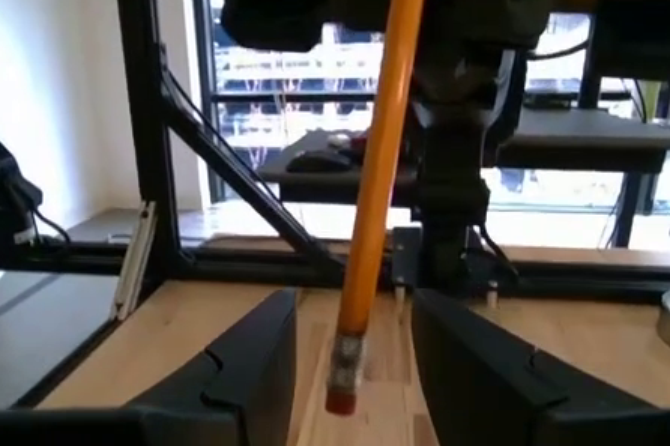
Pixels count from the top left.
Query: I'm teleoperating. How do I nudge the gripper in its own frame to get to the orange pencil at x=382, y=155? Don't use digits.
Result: Zero centimetres right, three centimetres up and one centimetre forward.
